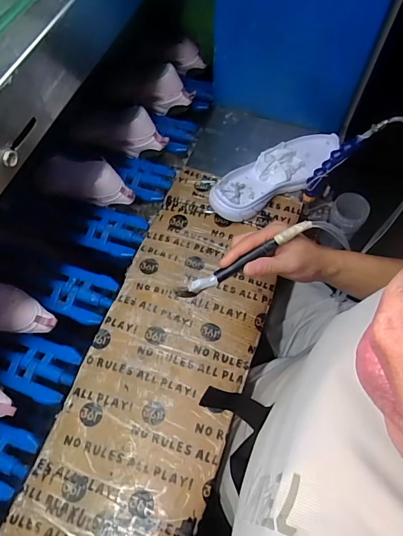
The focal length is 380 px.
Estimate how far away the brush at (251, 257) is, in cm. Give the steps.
Edges: (181, 296), (312, 223)
Real span across the line of sight ≈ 18.0 cm
Apparent span = √((312 - 181)² + (296 - 223)²) = 150 px
Depth = focal length · real span / apparent span = 380 · 18.0 / 150 = 45.6 cm
